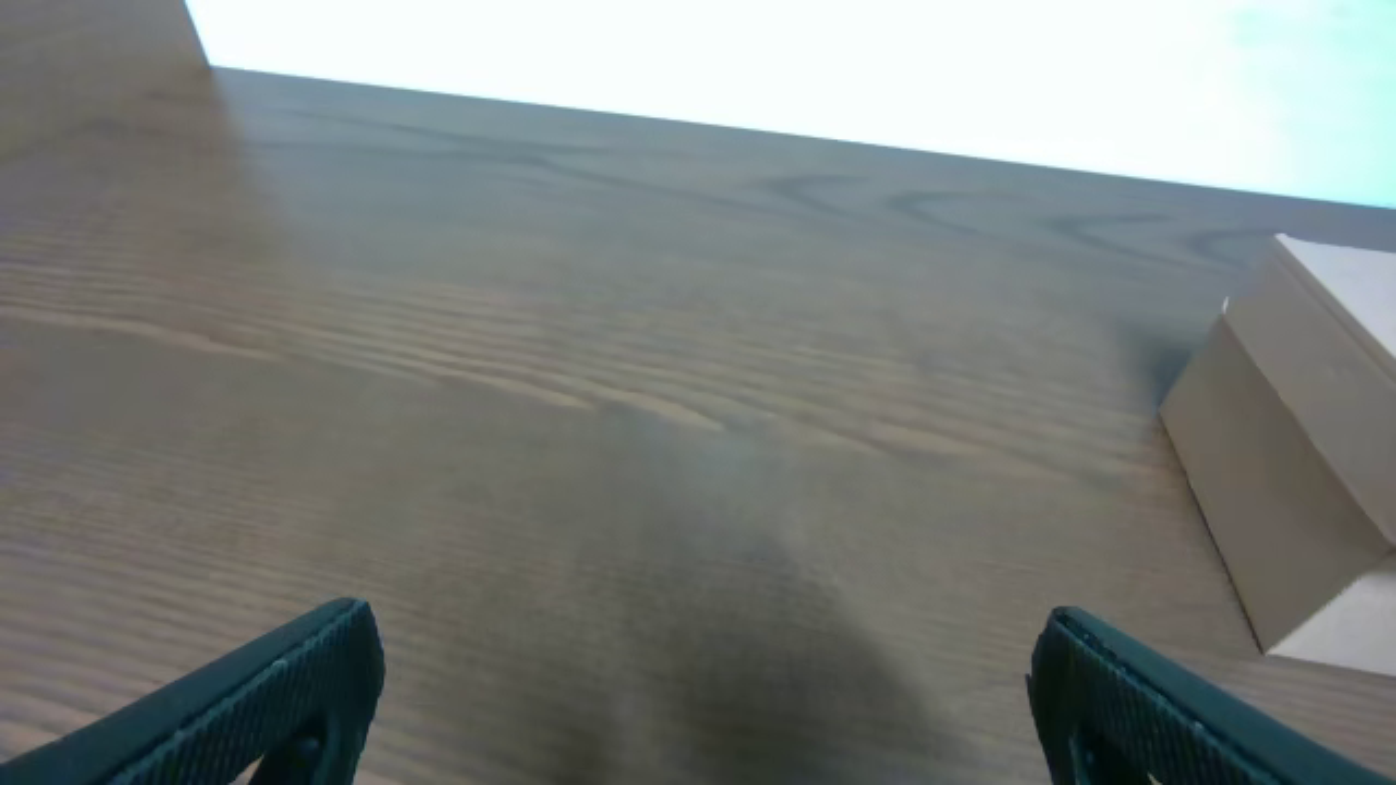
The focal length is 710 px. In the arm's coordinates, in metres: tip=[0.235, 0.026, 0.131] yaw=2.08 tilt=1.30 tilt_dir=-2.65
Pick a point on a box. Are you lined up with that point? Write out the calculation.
Box: pixel (1277, 413)
Spot straight below the gripper: below the picture
Gap right in the picture ≈ 0.223 m
Gap up in the picture ≈ 0.145 m
Picture right, in the arm's axes = (cos(yaw), sin(yaw)) = (cos(2.08), sin(2.08)) = (-0.487, 0.873)
Picture up, in the arm's axes = (-sin(yaw), cos(yaw)) = (-0.873, -0.487)
Move = gap right × picture right + gap up × picture up = 0.223 × (-0.487, 0.873) + 0.145 × (-0.873, -0.487) = (-0.235, 0.124) m
Goal = tip + move = (0.235, 0.026) + (-0.235, 0.124) = (0.000, 0.150) m
Length of the move = √((-0.235)² + 0.124²) = 0.266 m
Lined up (within 0.02 m)? 0.266 ≥ 0.02, so no
